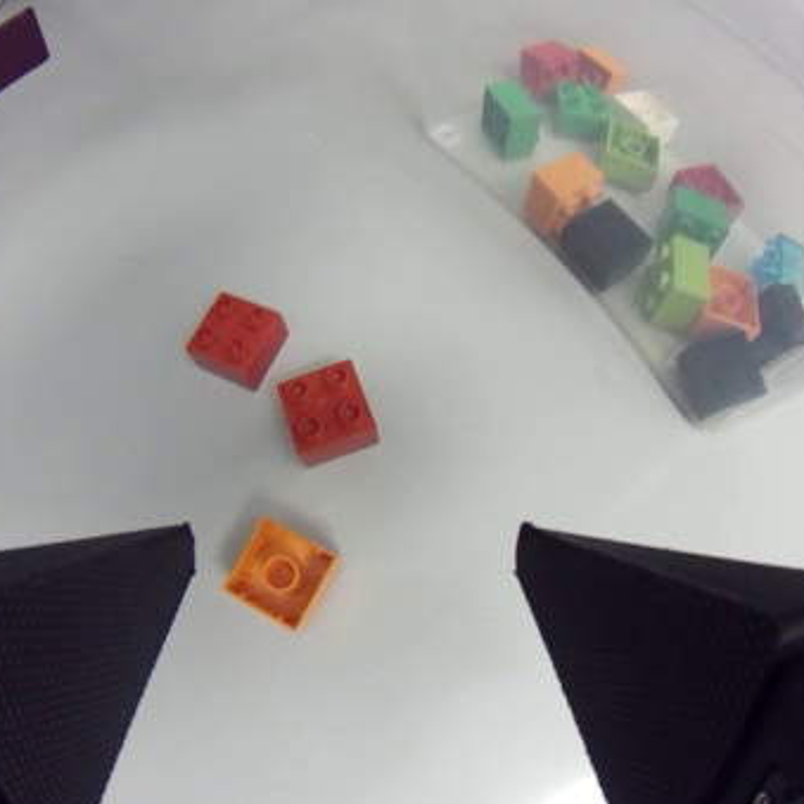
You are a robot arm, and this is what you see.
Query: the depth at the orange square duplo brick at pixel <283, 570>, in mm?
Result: 189 millimetres.
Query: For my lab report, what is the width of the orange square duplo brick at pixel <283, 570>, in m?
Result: 0.033 metres.
